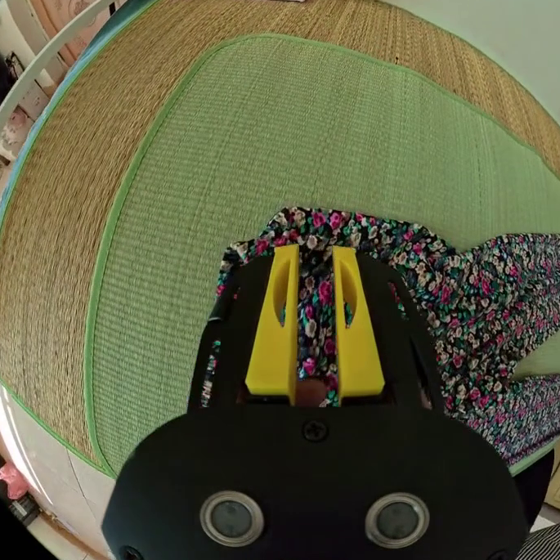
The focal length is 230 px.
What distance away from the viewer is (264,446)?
0.158 feet

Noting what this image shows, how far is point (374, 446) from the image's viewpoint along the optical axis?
0.145 feet

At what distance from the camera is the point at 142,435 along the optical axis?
17.7 centimetres

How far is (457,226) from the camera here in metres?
0.188

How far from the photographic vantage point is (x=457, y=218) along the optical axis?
0.188m
